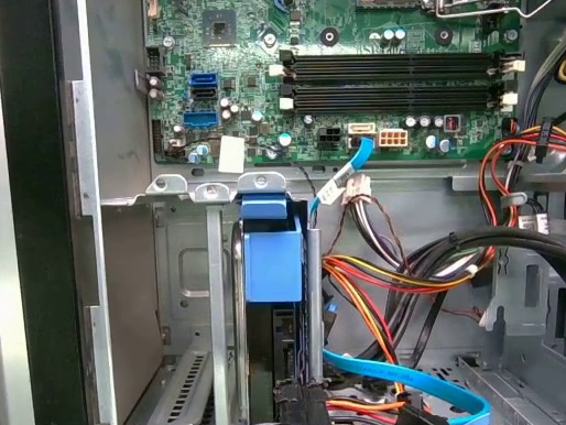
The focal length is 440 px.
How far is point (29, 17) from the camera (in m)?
0.136
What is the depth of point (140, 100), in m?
0.281
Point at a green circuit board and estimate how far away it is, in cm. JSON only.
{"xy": [213, 29], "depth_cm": 28.6}
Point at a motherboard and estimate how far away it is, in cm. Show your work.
Location: (296, 67)
Endpoints: (147, 69), (520, 69)
Size in pixels = 520 - 147 = 373 px
True size ≈ 23.8 cm
Distance from the camera = focal length · true size / size in pixels = 440 · 23.8 / 373 = 28.1 cm
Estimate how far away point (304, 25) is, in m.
0.286
